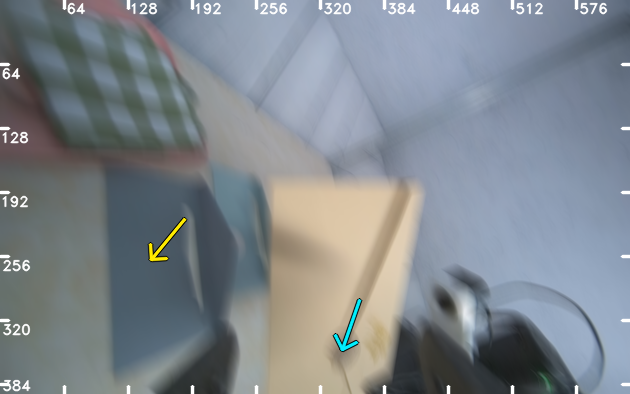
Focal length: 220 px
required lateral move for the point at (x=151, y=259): left
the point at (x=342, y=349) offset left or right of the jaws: 14 millimetres right
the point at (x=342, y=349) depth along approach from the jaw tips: 34 millimetres
